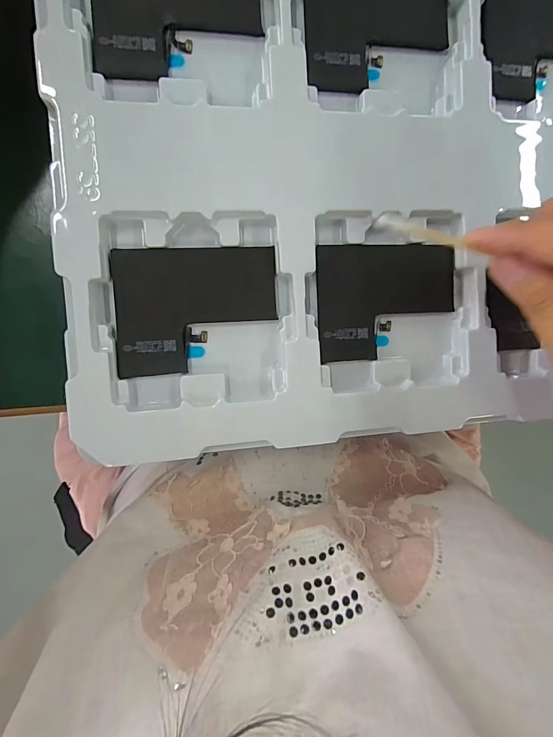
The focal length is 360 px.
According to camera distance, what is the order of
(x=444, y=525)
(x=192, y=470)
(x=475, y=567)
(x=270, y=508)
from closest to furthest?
(x=475, y=567) → (x=444, y=525) → (x=270, y=508) → (x=192, y=470)

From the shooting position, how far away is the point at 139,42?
0.512ft

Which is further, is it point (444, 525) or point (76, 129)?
point (444, 525)

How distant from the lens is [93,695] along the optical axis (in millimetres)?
139

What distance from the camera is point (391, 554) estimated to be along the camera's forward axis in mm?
170

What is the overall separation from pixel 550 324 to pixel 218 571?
17.9 centimetres

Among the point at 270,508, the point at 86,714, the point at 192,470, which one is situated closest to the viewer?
the point at 86,714

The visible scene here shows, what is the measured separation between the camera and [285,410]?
0.181m

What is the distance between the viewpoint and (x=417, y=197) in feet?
0.582

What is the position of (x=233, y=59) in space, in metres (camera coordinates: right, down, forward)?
(-0.021, -0.153, 0.167)

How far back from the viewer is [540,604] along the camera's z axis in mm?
147

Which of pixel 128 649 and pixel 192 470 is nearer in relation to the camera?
pixel 128 649

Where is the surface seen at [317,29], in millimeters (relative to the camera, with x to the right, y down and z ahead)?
(21, -169, 167)

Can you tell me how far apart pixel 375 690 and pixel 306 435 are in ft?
0.312

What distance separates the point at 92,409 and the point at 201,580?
0.091m

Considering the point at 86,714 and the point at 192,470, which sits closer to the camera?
the point at 86,714

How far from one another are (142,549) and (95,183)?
18.2 centimetres

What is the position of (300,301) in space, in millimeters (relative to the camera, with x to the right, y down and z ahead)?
(12, -34, 177)

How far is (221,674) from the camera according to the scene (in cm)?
13.3

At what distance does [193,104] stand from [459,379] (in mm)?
190

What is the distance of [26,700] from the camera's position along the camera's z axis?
0.452 feet

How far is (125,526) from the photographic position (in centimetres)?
20.9

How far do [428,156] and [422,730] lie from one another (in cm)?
22.6
